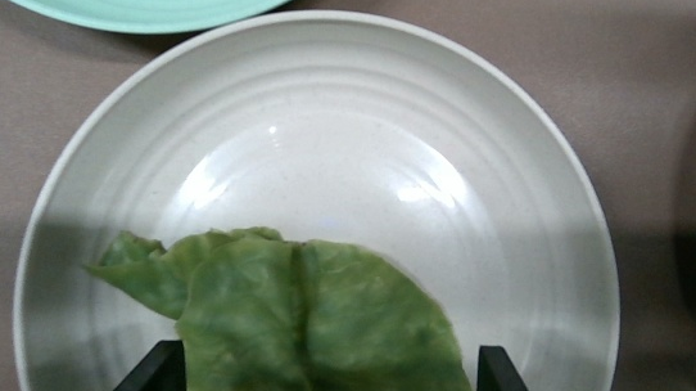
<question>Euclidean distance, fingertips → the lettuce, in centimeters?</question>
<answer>0.4 cm</answer>
